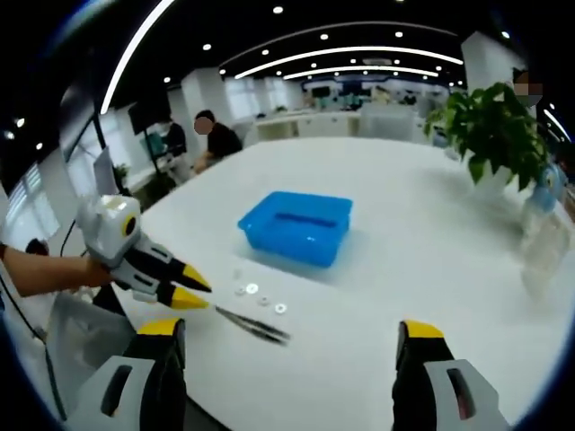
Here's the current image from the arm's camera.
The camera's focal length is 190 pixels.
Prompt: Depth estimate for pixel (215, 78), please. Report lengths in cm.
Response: Pixel (215, 78) sits about 252.7 cm away.

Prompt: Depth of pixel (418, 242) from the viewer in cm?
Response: It's about 27.7 cm away.

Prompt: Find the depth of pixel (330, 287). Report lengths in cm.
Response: 24.9 cm, roughly.

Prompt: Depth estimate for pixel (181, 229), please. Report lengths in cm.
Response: Roughly 45.3 cm from the viewpoint.

